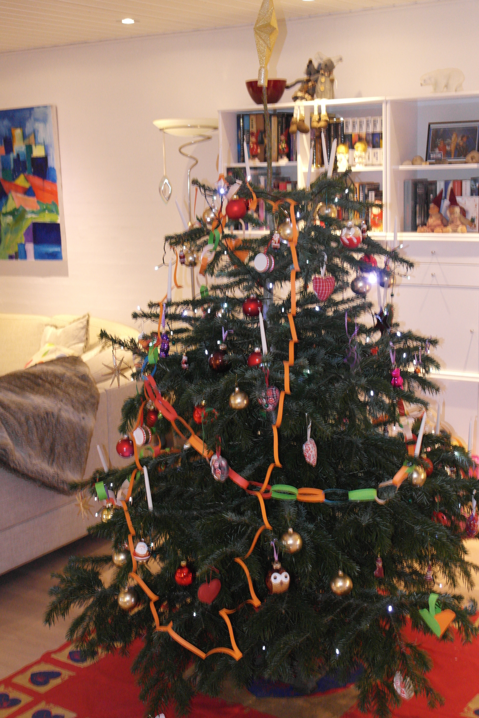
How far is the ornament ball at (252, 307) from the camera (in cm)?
292.9
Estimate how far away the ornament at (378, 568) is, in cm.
313.0
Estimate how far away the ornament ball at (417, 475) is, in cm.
320.0
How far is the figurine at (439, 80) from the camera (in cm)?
450.0
